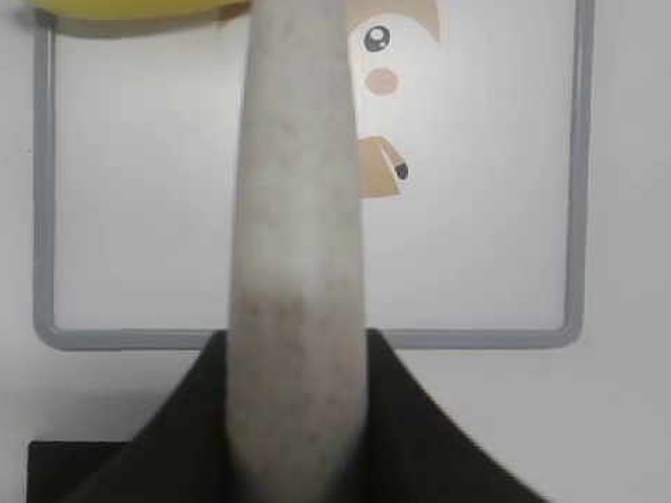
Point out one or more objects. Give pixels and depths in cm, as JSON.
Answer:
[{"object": "handle", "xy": [295, 281], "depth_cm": 8.4}]

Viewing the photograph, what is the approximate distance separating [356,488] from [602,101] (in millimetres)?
243

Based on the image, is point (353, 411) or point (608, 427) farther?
point (608, 427)

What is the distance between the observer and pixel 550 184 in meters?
0.285

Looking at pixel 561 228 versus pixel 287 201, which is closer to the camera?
pixel 287 201

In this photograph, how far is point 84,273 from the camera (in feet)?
0.877

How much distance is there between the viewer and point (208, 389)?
0.096m

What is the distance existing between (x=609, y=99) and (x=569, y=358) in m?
0.108

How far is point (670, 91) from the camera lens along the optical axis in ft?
0.958

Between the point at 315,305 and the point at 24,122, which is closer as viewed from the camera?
the point at 315,305

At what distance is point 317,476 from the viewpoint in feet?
0.281

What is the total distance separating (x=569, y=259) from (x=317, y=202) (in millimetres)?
225

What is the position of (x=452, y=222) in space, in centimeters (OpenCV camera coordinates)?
(4.7, -1.2, 28.2)

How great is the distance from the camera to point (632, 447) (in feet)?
0.990

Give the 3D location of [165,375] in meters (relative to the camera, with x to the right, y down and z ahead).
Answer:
(-0.069, 0.050, 0.278)

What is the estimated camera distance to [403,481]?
76 millimetres

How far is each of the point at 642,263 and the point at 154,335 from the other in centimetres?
20.2

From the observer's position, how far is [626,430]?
0.301 meters
